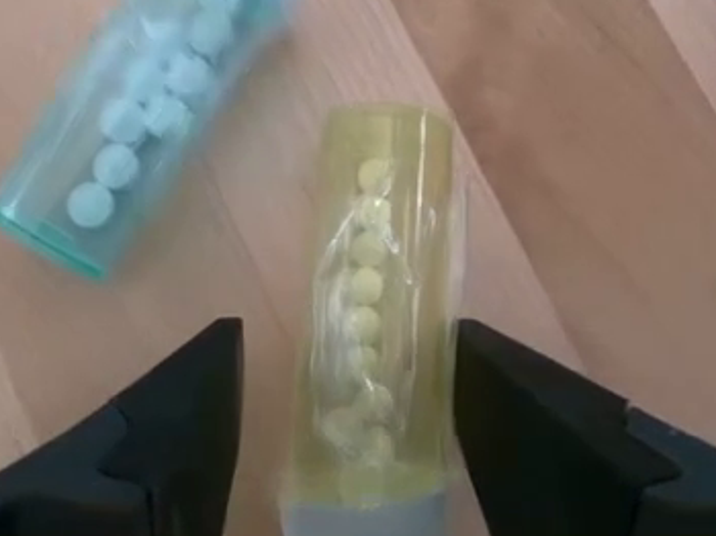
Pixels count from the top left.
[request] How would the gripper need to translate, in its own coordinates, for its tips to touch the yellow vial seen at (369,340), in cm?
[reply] You'd move 0.2 cm to the right, 0.4 cm up and 0.2 cm back.
